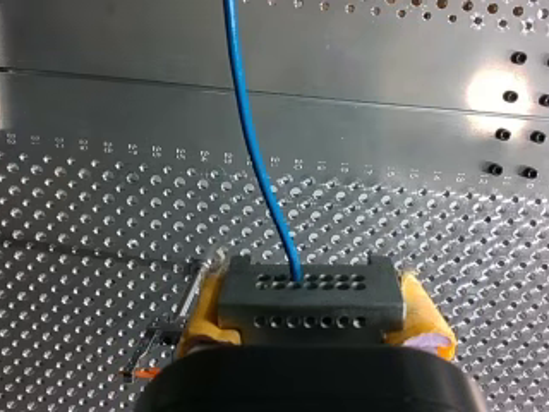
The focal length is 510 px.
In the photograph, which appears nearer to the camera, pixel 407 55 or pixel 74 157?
pixel 407 55

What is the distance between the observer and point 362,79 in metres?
0.418

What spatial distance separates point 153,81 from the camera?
0.429 metres

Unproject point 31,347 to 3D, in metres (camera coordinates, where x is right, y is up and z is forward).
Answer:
(-0.230, -0.135, 0.503)

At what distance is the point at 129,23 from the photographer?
16.33 inches

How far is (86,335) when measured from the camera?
1.625ft

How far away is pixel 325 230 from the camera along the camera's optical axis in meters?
0.457

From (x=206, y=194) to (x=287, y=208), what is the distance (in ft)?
0.232

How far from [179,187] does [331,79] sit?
158 millimetres

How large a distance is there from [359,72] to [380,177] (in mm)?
89

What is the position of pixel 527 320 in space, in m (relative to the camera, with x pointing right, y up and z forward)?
(0.237, -0.107, 0.472)

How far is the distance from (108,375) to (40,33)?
1.023ft

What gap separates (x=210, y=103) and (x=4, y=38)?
166 mm

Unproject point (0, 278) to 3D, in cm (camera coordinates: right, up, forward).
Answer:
(-24.7, -6.6, 48.3)

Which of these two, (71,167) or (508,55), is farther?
(71,167)

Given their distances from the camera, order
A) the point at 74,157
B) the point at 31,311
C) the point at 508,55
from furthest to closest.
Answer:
the point at 31,311 > the point at 74,157 > the point at 508,55

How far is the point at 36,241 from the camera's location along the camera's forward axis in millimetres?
470

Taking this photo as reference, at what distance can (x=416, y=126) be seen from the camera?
0.426 metres

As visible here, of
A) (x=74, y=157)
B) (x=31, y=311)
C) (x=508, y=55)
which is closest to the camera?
(x=508, y=55)

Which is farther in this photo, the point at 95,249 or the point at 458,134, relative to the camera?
the point at 95,249

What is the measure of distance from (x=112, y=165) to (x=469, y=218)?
0.311m

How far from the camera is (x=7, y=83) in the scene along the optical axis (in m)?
0.433

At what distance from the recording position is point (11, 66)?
0.429 m
